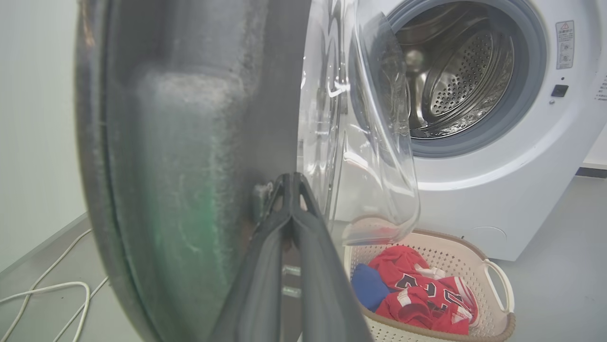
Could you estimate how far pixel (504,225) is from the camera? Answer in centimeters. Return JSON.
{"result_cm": 56.1}
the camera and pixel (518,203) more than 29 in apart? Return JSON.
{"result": false}
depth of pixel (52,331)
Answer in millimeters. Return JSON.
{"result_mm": 516}
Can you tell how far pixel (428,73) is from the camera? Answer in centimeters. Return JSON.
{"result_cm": 79.0}
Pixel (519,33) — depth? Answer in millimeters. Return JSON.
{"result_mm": 389}
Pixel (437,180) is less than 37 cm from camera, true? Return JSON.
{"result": false}
